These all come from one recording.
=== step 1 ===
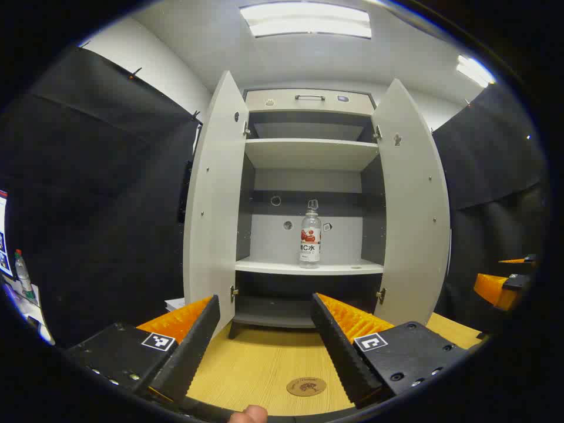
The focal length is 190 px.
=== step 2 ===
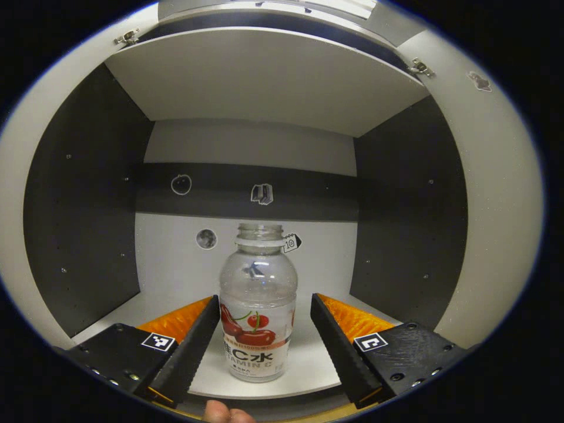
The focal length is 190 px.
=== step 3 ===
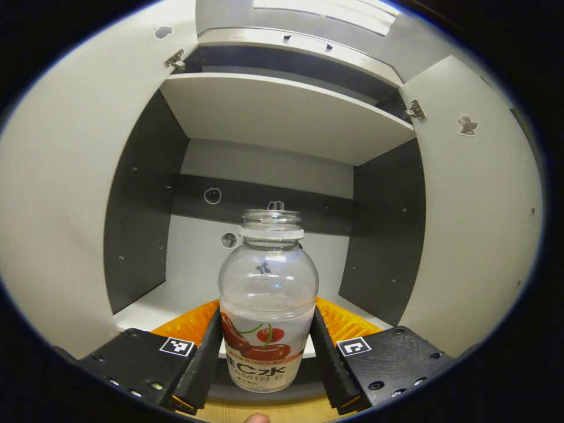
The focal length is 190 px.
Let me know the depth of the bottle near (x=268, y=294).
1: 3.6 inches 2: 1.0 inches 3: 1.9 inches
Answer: 1
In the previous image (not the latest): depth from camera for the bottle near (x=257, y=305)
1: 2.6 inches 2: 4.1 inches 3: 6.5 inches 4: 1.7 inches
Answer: 2
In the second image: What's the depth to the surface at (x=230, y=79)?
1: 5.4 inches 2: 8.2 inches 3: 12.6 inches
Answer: 2
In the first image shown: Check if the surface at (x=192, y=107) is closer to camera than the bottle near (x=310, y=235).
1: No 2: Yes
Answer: 1
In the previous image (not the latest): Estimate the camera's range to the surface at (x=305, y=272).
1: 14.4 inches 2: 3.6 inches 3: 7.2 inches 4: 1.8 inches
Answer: 1
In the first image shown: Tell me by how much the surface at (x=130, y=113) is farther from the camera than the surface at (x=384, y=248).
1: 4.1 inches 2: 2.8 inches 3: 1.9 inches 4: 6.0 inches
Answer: 1
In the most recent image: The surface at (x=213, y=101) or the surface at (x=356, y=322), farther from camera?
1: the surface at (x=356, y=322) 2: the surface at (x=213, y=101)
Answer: 2
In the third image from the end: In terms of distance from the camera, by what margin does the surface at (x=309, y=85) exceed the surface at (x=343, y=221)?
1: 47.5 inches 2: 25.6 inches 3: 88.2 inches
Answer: 1
